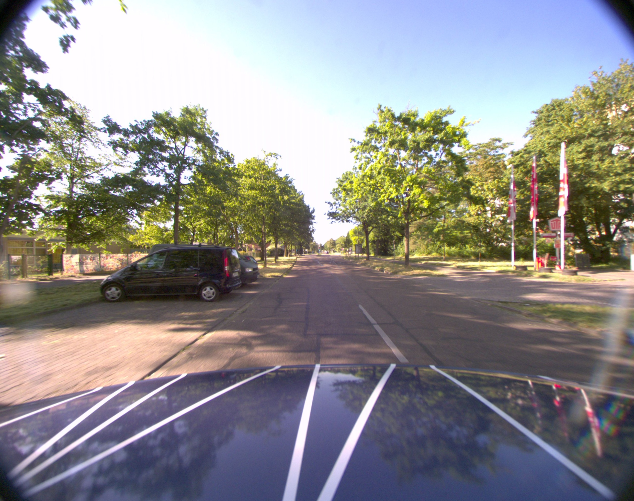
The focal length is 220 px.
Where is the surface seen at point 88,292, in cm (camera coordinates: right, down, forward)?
(-927, 159, 899)

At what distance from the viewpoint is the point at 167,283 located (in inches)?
273

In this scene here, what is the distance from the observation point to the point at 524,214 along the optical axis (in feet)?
53.5

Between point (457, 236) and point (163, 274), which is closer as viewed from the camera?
point (163, 274)

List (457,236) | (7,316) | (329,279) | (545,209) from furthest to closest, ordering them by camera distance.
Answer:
(457,236), (545,209), (329,279), (7,316)

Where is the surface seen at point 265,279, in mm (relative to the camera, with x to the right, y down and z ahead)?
(-3283, 1653, 13920)

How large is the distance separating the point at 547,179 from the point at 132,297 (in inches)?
959

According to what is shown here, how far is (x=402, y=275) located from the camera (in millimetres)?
16431

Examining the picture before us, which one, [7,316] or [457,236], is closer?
[7,316]

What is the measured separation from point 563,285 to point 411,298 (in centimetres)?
842

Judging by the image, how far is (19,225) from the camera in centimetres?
1363

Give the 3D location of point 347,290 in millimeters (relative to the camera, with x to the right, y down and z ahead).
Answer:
(1347, 1687, 10126)

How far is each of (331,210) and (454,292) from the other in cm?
2536

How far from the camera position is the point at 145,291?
22.6 ft

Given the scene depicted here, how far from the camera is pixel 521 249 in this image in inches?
1170

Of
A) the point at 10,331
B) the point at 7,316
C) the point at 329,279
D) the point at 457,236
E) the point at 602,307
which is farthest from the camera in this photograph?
the point at 457,236

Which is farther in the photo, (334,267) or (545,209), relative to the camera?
(334,267)

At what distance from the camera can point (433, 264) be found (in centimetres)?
2489

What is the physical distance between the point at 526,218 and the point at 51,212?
3322cm

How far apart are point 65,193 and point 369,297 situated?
79.3ft

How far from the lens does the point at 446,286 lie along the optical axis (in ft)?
38.5

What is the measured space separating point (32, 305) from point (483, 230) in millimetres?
45354

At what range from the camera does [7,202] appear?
1363 centimetres
